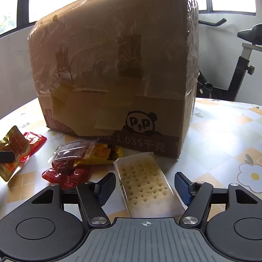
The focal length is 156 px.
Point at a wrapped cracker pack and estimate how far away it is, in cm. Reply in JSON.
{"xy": [146, 180], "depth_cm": 13.7}
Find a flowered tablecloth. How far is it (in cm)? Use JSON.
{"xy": [245, 143], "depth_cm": 23.4}
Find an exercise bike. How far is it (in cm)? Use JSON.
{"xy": [248, 56], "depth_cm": 63.1}
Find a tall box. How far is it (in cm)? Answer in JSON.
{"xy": [115, 72], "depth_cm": 17.1}
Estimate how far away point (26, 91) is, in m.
0.924
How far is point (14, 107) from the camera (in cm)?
90.7
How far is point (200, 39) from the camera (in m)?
1.100
